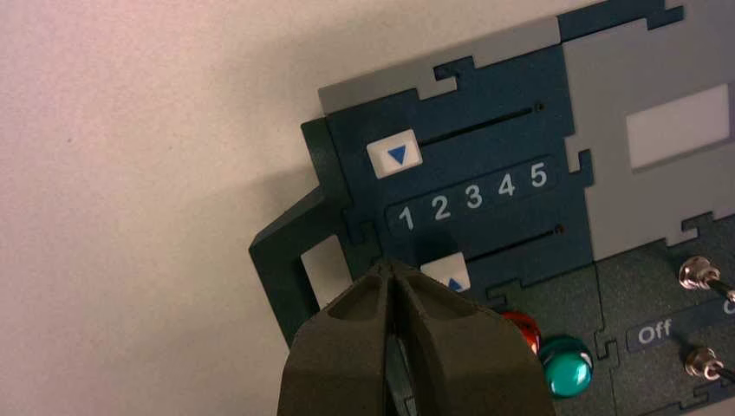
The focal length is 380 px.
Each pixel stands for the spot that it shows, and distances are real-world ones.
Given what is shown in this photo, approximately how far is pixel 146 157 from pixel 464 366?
221 millimetres

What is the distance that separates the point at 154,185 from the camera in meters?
0.226

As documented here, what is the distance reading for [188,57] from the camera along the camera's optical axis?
21.2cm

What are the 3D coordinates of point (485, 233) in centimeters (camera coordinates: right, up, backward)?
(5.2, -1.0, -16.4)

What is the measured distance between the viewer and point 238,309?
9.85 inches

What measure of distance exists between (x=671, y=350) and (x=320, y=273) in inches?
7.78

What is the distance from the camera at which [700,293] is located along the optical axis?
18.6 cm

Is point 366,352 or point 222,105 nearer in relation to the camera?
point 366,352

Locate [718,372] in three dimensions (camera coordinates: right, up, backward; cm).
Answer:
(17.9, -8.2, -19.0)

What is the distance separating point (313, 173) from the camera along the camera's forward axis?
0.770ft

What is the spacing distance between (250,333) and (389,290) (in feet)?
0.574

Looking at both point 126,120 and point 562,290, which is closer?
point 562,290

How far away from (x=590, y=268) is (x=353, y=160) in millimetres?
122

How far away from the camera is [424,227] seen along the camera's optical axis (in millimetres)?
160

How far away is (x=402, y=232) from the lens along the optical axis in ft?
0.522

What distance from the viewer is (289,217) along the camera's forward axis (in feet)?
0.516

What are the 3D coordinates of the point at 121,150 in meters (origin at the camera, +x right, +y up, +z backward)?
(-0.144, 0.036, -0.219)

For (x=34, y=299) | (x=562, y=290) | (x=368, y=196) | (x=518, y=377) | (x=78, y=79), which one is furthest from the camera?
(x=34, y=299)

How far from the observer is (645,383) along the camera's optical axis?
0.642ft

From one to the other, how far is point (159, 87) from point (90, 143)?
53mm

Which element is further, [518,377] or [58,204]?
[58,204]

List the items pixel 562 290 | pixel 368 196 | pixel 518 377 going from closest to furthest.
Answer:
pixel 518 377 → pixel 368 196 → pixel 562 290

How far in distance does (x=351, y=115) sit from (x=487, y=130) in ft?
0.183
